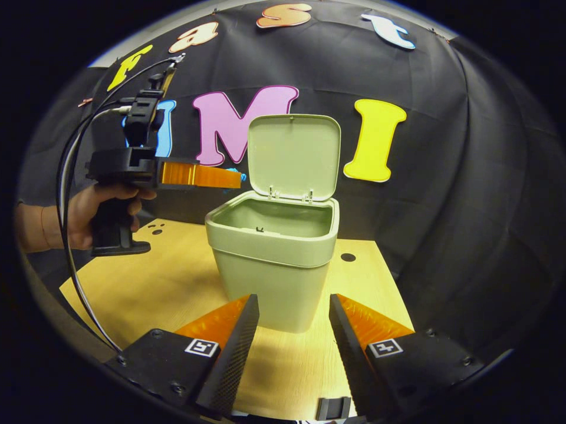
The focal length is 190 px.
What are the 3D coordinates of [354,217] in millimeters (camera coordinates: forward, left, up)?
(633, -251, -19)

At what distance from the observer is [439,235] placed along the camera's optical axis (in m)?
0.514

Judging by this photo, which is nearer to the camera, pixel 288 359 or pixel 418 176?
pixel 288 359

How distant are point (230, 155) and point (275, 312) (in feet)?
1.724

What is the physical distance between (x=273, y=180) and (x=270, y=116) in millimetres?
156

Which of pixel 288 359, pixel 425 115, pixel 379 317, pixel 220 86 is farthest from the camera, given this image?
pixel 220 86

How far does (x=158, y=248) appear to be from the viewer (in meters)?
0.623

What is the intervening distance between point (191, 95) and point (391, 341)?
76.6 cm

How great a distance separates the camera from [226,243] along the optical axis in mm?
260

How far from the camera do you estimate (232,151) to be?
56.5cm

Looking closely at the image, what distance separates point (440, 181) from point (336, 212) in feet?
1.664

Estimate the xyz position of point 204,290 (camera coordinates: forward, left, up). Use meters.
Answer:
(0.454, 0.225, -0.245)

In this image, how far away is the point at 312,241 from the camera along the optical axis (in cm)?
21.6

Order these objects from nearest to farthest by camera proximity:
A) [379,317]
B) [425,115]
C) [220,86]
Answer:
[379,317] < [425,115] < [220,86]

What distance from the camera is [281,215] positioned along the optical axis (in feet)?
1.453

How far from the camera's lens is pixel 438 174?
1.533 feet

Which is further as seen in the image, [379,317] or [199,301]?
[199,301]

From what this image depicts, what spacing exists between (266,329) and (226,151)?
1.914ft

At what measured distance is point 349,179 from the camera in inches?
21.96

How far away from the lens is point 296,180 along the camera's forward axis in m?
0.386

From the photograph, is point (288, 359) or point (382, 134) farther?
point (382, 134)

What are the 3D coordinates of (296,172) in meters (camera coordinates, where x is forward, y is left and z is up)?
(0.378, -0.028, 0.093)

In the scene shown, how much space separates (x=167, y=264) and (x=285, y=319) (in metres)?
0.476
